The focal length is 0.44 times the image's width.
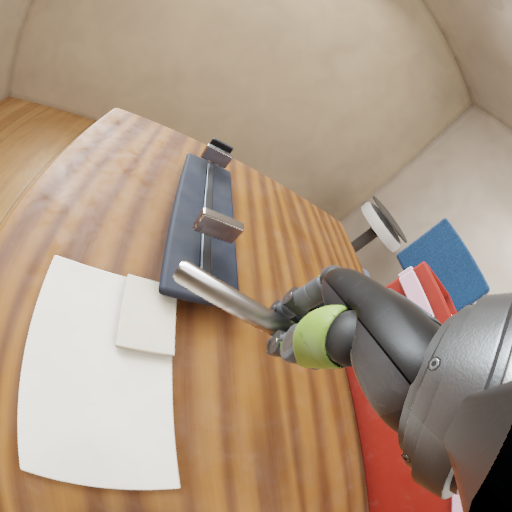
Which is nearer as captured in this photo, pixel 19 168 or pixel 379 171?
pixel 19 168

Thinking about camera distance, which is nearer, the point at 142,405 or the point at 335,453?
the point at 142,405

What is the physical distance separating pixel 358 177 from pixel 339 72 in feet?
3.798

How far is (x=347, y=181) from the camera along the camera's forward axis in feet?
7.190

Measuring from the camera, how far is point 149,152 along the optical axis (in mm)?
365

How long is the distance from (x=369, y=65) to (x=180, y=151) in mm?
1879

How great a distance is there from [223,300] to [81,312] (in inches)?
5.79

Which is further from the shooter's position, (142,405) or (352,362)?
(142,405)

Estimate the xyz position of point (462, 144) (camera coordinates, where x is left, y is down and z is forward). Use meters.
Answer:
(-2.145, -1.158, 1.415)

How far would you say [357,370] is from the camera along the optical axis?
6.4 cm

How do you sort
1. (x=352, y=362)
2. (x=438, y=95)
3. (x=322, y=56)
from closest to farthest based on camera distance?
(x=352, y=362), (x=322, y=56), (x=438, y=95)

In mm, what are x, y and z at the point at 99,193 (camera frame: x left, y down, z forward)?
(218, -87, 252)

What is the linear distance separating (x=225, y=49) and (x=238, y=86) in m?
0.323

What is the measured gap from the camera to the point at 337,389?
1.026ft

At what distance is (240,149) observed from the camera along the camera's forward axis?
181.0 cm

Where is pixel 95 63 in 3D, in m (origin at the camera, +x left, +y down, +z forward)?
(1.208, -1.449, 0.923)

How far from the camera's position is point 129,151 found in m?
0.333

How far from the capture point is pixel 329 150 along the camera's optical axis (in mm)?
1882

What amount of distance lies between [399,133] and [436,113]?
1.834 feet

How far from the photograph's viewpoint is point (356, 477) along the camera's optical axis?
0.213 meters

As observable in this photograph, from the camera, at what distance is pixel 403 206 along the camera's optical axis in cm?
198.0

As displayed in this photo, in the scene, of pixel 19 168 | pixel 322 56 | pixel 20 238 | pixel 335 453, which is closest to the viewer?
pixel 20 238

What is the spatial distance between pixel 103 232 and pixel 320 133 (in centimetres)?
199.3
